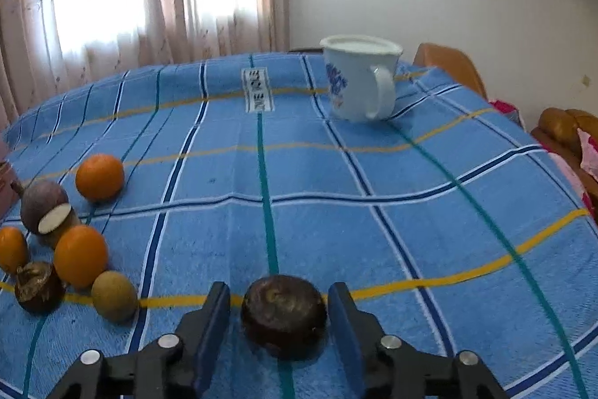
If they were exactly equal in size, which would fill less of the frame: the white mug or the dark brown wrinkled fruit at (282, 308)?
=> The white mug
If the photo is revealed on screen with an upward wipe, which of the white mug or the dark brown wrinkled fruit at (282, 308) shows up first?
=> The dark brown wrinkled fruit
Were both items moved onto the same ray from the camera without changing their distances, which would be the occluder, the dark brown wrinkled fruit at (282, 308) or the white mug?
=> The dark brown wrinkled fruit
